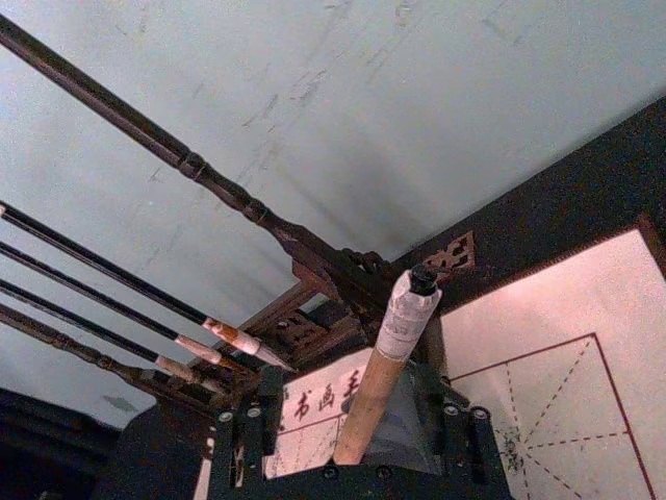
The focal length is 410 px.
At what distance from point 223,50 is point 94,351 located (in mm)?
281

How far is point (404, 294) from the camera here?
5.12 inches

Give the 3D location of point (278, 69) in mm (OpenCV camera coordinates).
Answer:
(-37, -127, 285)

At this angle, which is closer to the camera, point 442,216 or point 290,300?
point 290,300

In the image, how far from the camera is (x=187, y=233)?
42.3 cm

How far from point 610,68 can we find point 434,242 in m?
0.18

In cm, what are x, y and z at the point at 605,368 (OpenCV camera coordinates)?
(13.4, 5.7, 19.8)

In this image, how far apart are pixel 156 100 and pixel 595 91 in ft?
1.03

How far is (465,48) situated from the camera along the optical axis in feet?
0.85

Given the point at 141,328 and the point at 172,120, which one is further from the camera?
the point at 141,328

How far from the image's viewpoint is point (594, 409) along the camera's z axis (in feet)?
0.63

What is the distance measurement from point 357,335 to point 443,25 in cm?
25.1

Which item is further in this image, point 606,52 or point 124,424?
point 124,424

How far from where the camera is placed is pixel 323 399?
36.4 cm

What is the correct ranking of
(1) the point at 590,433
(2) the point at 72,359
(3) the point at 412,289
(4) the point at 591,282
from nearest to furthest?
(3) the point at 412,289, (1) the point at 590,433, (4) the point at 591,282, (2) the point at 72,359

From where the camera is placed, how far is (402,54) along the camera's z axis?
0.877 feet

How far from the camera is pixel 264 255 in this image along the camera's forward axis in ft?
1.41

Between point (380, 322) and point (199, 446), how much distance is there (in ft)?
0.82

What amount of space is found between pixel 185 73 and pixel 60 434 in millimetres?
897

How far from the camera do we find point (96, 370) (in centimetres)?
71.1

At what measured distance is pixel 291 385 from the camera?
415 millimetres

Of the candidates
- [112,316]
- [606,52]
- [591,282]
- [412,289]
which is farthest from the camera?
[112,316]

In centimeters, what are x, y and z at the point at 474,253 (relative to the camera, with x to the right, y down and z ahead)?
(10.9, 0.2, 31.2)
